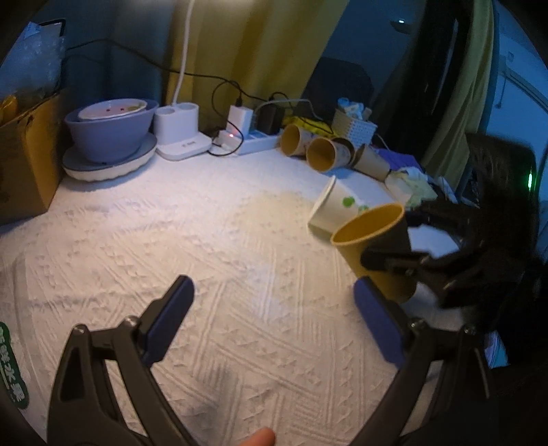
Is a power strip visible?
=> Yes.
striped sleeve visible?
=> No.
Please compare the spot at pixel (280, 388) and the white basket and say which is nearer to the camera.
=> That would be the spot at pixel (280, 388).
